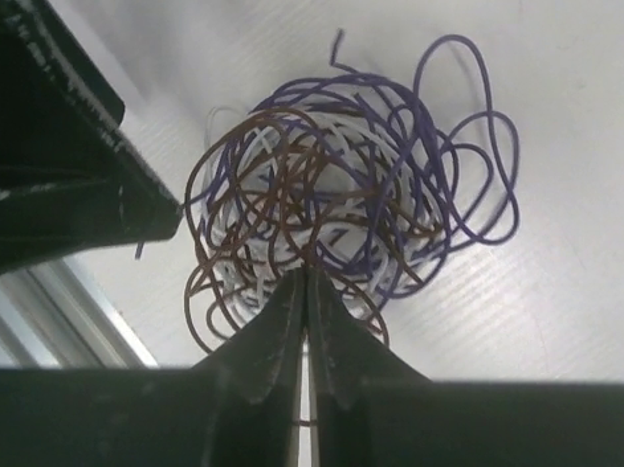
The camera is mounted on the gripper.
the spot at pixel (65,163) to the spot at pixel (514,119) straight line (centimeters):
15.9
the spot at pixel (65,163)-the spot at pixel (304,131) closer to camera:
spot at pixel (65,163)
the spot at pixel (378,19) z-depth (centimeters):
20.0
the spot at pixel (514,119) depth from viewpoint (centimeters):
19.9
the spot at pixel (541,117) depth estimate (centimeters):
19.7
